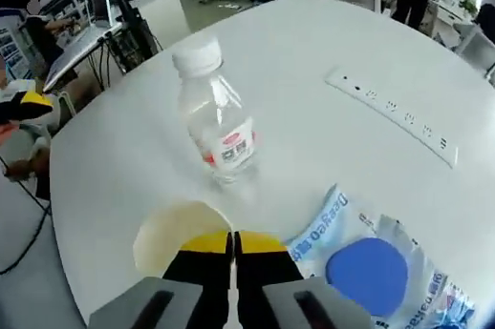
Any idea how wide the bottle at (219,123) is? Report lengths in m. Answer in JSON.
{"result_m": 0.045}

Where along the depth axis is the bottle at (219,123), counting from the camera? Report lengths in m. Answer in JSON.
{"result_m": 0.150}

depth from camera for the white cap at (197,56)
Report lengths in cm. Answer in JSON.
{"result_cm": 11.5}

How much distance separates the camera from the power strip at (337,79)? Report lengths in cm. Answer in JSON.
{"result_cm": 32.2}

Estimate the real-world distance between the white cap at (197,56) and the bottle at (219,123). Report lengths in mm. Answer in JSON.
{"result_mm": 54}

